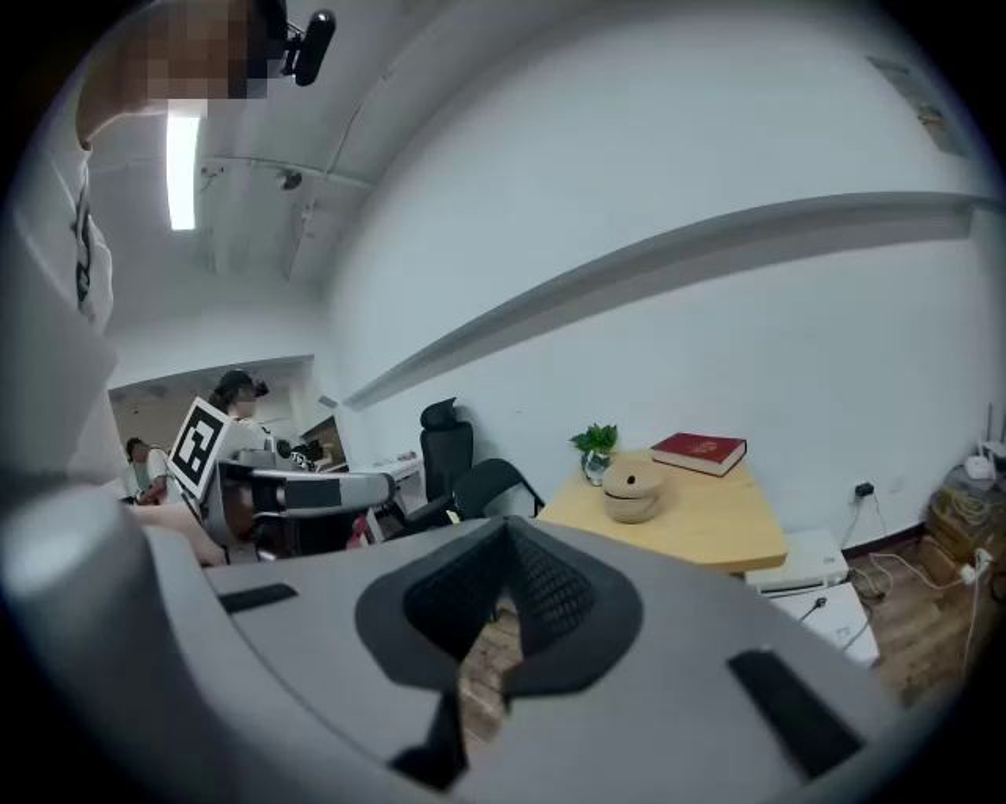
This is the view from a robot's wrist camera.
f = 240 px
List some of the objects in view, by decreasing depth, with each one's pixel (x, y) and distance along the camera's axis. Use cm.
white desk: [407, 475], 175.5 cm
black office chair: [445, 442], 141.2 cm
black office chair: [488, 479], 118.0 cm
green potted plant: [596, 445], 99.6 cm
red hardcover book: [714, 456], 55.6 cm
beige round container: [632, 490], 51.1 cm

